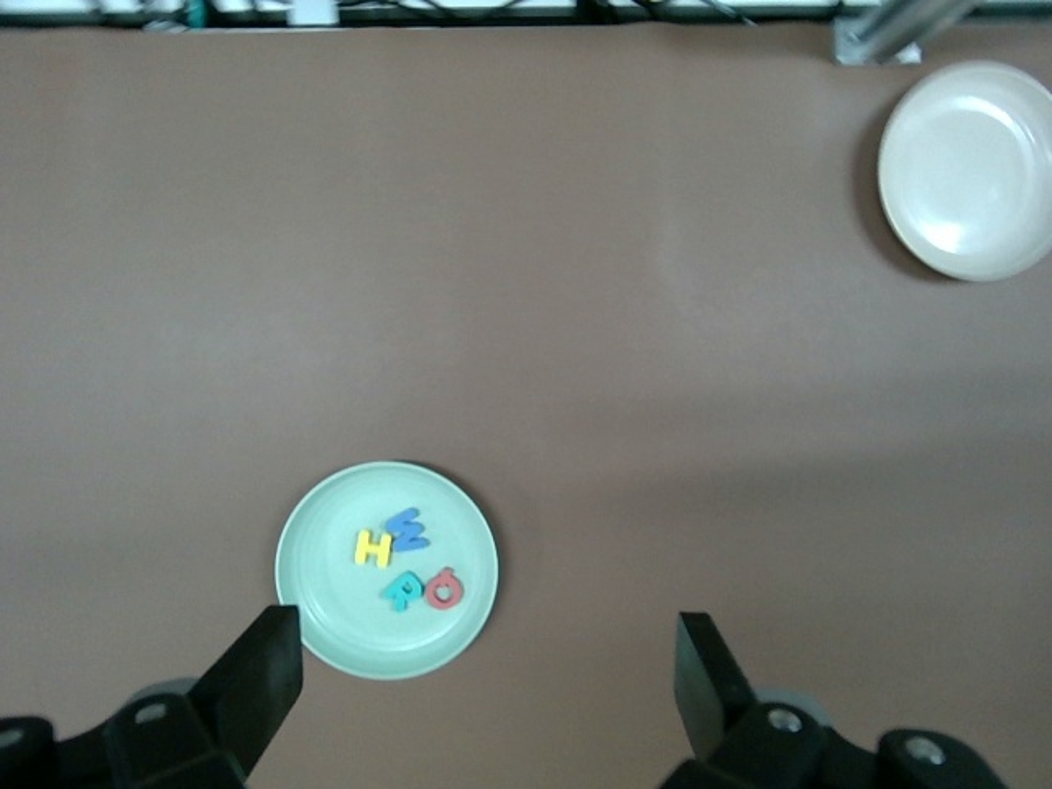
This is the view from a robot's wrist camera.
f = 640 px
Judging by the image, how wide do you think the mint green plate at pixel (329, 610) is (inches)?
About 7.9 in.
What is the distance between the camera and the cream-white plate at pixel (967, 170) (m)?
About 0.607 m.
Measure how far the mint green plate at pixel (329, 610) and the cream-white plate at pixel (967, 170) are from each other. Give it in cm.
73.4 cm
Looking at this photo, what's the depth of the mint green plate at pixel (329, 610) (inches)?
Its depth is about 23.0 in.
